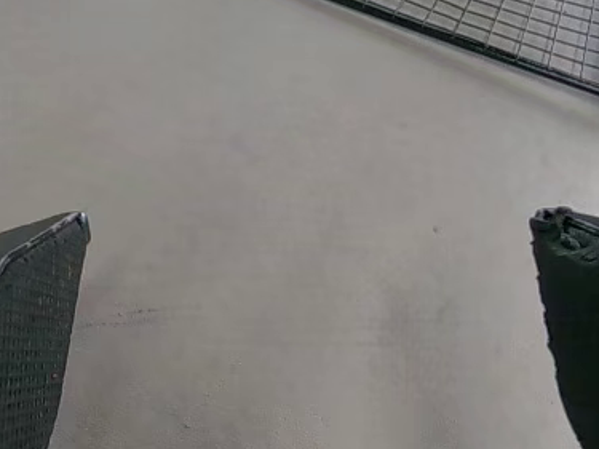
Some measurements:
**What's the range from the camera to point x=393, y=238?**
17.2 cm

**how far away is point x=553, y=82 from the camera in this shot**
24.3 cm

**Measure how far point x=553, y=82 and point x=425, y=179 are from each other.**
8.8 cm

**Guess how far point x=566, y=125 is from the lens.**
22.6 cm

**Report the depth value at point x=449, y=214.**
18.3 cm

**Less than 9 cm between the lens and point x=425, y=179? Return a boolean.**
false

